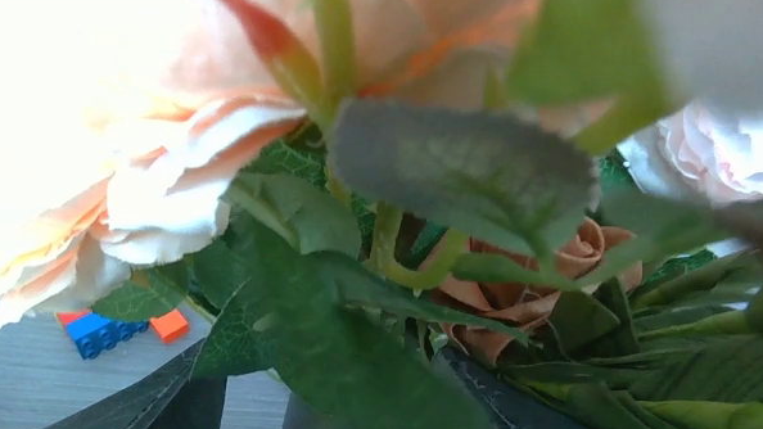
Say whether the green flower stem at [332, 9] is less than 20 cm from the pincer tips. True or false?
True.
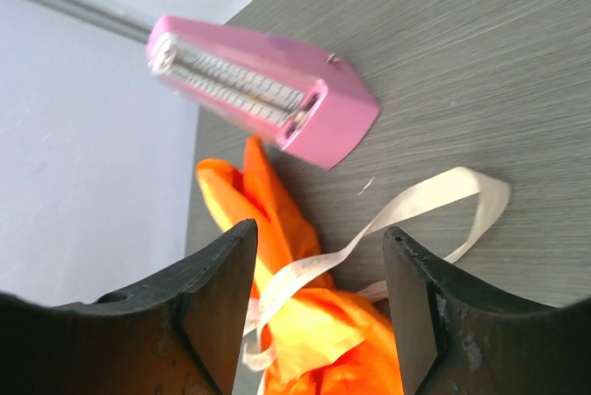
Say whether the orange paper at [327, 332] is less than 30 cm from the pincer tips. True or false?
True.
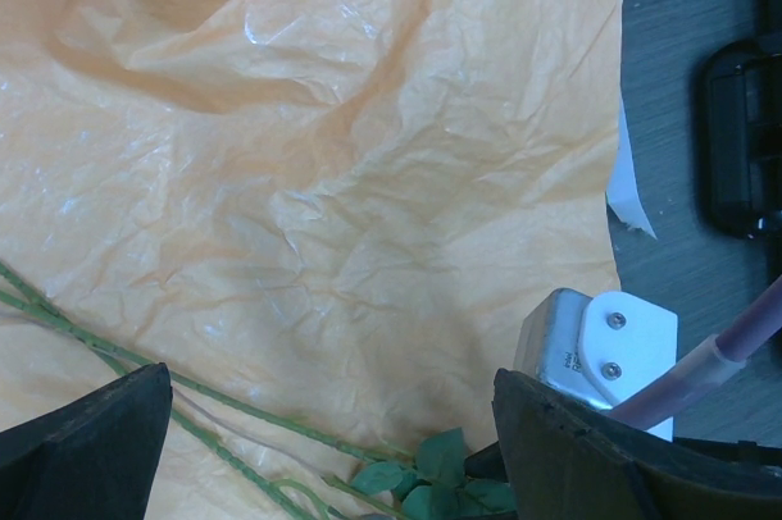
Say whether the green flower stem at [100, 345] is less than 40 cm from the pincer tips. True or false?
True.
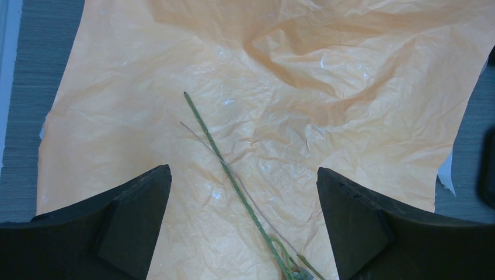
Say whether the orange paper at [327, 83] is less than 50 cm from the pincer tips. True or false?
True.
